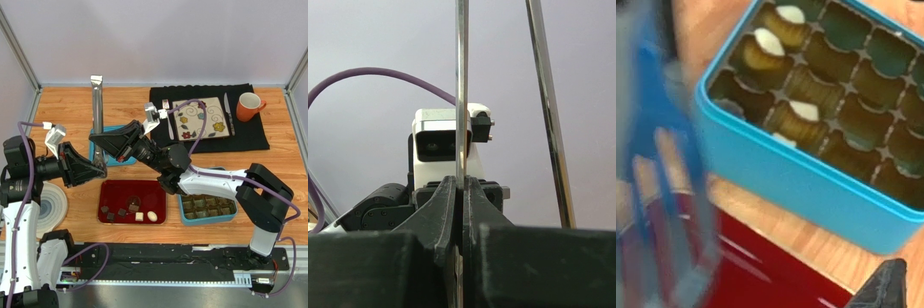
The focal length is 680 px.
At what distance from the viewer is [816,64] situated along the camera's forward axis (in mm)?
540

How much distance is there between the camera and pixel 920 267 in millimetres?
513

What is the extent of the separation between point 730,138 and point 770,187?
4.8cm

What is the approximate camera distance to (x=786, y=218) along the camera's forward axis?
0.500m

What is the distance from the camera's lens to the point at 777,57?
1.735 feet

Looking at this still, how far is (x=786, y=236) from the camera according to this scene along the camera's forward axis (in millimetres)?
490

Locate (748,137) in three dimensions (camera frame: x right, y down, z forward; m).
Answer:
(-0.011, -0.010, 0.462)

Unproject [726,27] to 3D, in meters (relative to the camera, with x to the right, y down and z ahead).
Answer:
(-0.031, -0.102, 0.586)

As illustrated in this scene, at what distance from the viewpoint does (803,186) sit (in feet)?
1.570

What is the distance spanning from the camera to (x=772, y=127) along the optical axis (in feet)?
1.596

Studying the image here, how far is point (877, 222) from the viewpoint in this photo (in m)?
0.478

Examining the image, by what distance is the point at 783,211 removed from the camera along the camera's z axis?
501mm

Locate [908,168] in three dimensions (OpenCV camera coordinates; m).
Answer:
(0.105, 0.011, 0.509)
